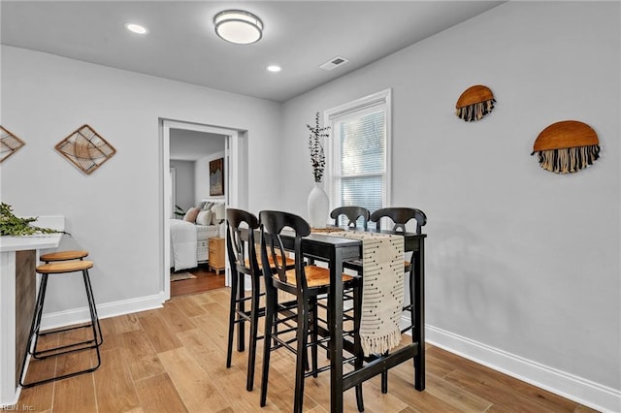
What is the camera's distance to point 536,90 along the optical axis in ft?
6.98

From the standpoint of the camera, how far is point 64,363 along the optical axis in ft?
7.89

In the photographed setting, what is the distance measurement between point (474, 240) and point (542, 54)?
4.37ft

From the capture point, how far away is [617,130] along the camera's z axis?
1813mm

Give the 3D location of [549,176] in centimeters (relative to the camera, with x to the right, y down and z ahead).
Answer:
(154, -19, 207)

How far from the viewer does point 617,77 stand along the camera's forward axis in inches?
71.4

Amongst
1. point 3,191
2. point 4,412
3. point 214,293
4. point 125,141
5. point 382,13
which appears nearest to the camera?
point 4,412

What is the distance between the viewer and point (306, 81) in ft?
12.5

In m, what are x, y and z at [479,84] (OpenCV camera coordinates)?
(1.28, -0.92, 2.42)

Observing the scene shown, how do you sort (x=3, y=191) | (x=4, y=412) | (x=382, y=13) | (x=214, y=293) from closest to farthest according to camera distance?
1. (x=4, y=412)
2. (x=382, y=13)
3. (x=3, y=191)
4. (x=214, y=293)

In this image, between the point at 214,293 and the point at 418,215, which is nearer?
the point at 418,215

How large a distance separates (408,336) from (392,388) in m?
0.85

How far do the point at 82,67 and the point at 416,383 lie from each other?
409 cm

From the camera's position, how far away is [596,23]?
74.4 inches

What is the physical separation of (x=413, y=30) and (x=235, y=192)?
290 centimetres

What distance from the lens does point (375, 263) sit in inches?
70.0

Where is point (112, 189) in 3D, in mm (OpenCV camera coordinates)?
(-2101, -180, 3398)

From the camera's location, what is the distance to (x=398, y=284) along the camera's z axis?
1923 millimetres

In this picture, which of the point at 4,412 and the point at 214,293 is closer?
the point at 4,412

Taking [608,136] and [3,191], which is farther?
[3,191]

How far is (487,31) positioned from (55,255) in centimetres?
378

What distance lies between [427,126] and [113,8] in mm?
2596

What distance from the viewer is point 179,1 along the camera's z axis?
2240 mm
